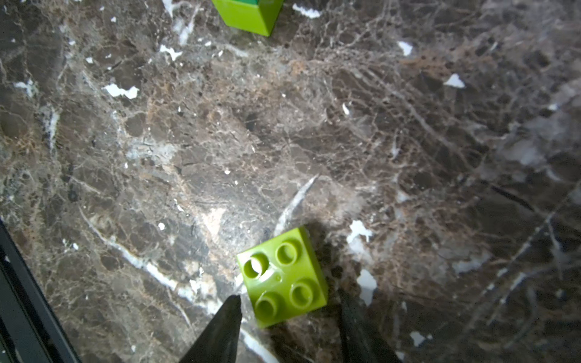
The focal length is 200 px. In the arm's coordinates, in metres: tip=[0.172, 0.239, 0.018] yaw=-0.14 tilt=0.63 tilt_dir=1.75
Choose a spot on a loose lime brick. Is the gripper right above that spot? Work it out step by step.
Loose lime brick: pixel (280, 277)
Where the gripper would land: (289, 302)
Offset right in the image ≈ -0.002 m
Offset up in the image ≈ 0.013 m
Image right, in the arm's axes = (cos(yaw), sin(yaw)) = (cos(-0.14), sin(-0.14)) = (0.990, -0.140)
Image up, in the arm's axes = (-sin(yaw), cos(yaw)) = (0.140, 0.990)
Move = offset right * image right + offset up * image up = -0.002 * (0.990, -0.140) + 0.013 * (0.140, 0.990) = (0.000, 0.013) m
Goal = tip + move = (0.172, 0.239) + (0.000, 0.013) = (0.172, 0.252) m
Length of the move = sqrt(0.000^2 + 0.013^2) = 0.013 m
Lined up (within 0.02 m)? 0.013 < 0.02, so yes
